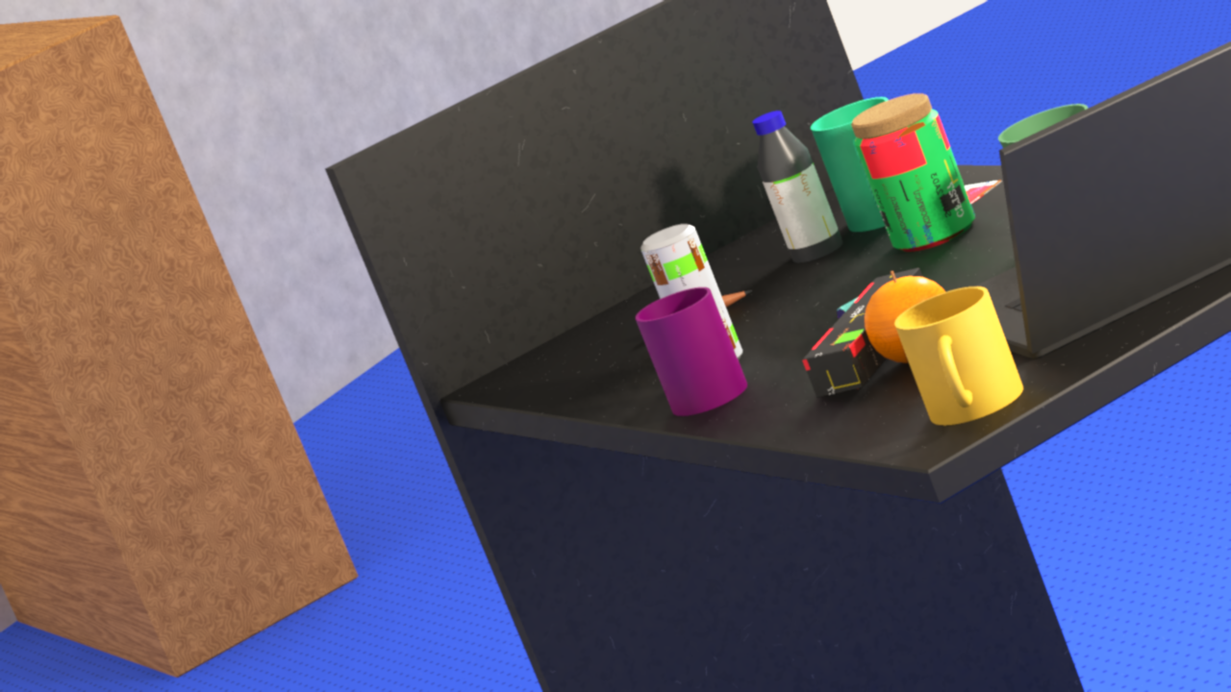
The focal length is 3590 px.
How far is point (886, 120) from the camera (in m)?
3.41
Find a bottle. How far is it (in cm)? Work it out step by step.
Pixel: (794, 191)
Endpoints: (765, 115), (820, 257)
Apparent size = sqrt((820 - 765)**2 + (257 - 115)**2) = 152 px
True size ~ 15.1 cm
Distance = focal length * true size / apparent size = 3590 * 15.1 / 152 = 356.6 cm
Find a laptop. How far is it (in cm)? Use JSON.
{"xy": [1117, 207], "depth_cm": 294.1}
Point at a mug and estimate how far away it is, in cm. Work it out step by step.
Pixel: (691, 351)
Endpoints: (655, 365), (728, 337)
Apparent size = sqrt((728 - 655)**2 + (365 - 337)**2) = 78 px
True size ~ 7.1 cm
Distance = focal length * true size / apparent size = 3590 * 7.1 / 78 = 326.8 cm
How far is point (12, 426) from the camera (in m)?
6.16
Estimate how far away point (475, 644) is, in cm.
562.1
